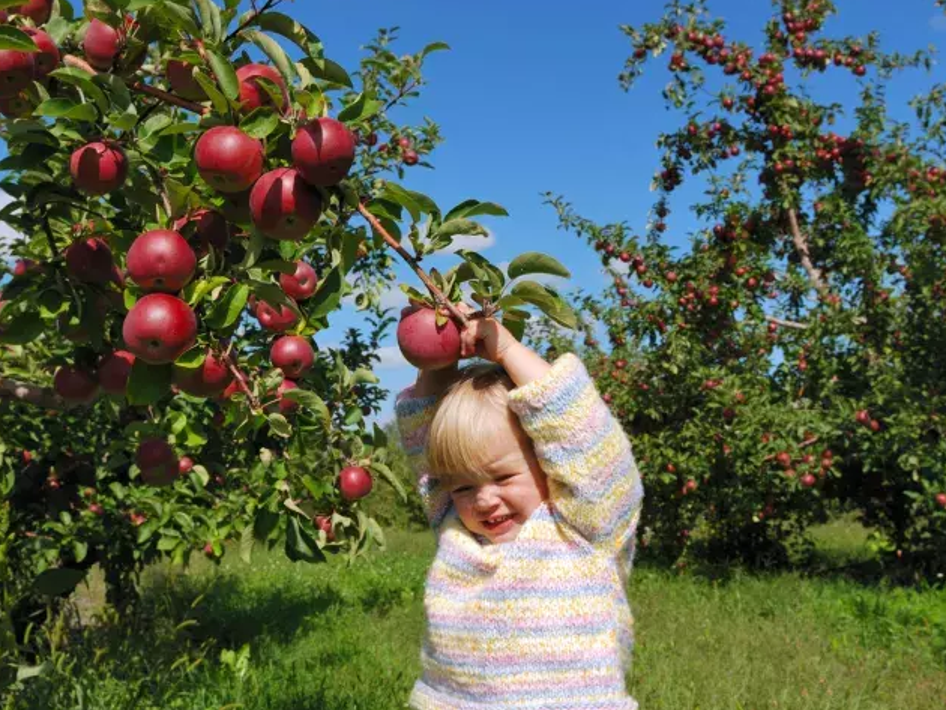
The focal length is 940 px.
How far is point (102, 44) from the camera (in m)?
1.41
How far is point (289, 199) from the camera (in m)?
1.26
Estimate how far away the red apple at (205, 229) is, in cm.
146.4
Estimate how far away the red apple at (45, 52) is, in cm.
134.8
